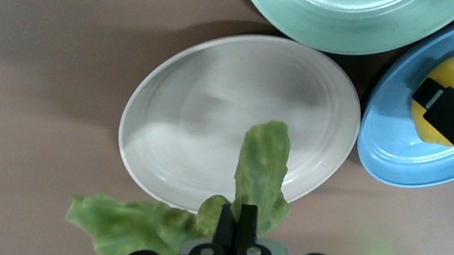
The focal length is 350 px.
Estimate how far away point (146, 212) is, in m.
0.17
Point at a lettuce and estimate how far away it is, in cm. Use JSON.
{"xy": [263, 163], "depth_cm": 16.5}
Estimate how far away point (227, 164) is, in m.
0.32
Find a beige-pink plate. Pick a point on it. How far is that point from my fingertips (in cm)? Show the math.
Where the fingertips would meet: at (239, 235), depth ≈ 16.4 cm
Beige-pink plate: at (213, 109), depth ≈ 28.3 cm
Forward = object depth − fingertip depth = 28.3 − 16.4 = 11.9 cm
Right of the fingertips ≈ -2.8 cm
Down from the fingertips ≈ -5.7 cm
Total distance = √(forward² + right² + down²) = √(11.9² + (-2.8)² + (-5.7)²) = 13.5 cm
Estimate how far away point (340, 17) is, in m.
0.25
